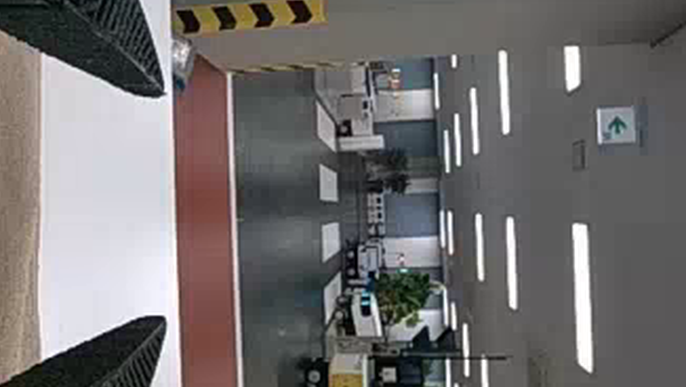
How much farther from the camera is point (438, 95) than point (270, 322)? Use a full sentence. Depth-wise, point (438, 95) exceeds point (270, 322) by 649 centimeters.
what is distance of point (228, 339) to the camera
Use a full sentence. From where the picture was taken, point (228, 339) is about 313 centimeters away.
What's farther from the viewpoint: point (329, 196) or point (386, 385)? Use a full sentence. When point (329, 196) and point (386, 385) are compared by camera distance, the farther is point (386, 385).
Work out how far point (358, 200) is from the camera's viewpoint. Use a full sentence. The photo places point (358, 200) at a depth of 1113 centimeters.
